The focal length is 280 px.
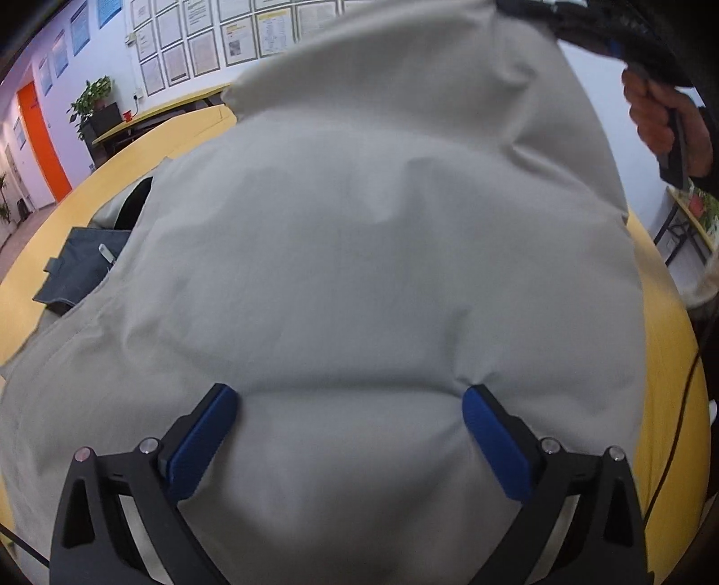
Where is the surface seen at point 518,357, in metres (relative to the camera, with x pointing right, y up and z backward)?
(0.071, -0.022, -0.100)

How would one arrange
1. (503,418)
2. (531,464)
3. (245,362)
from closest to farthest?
(531,464) < (503,418) < (245,362)

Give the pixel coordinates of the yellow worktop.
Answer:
[664,360]

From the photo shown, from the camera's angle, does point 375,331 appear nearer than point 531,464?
No

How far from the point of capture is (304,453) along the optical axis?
95mm

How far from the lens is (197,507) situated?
0.08 meters

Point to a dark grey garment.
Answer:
[81,274]

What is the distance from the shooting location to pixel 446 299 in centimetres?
11.6

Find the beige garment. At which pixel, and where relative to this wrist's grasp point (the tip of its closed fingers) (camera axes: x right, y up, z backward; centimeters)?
(359, 269), offset (0.4, 5.1, 0.7)

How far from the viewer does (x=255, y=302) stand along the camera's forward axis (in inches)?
4.81

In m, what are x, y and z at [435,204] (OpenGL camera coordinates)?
(0.043, 0.051, -0.129)

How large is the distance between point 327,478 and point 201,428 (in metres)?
0.05

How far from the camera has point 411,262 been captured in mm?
123

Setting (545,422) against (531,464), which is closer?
(531,464)

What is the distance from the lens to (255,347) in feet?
0.37

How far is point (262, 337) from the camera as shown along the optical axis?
0.378 feet

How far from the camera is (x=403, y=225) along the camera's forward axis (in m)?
0.13

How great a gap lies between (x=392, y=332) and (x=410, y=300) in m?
0.02

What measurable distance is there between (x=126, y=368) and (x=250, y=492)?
9.9 centimetres

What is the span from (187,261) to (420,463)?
15.4cm
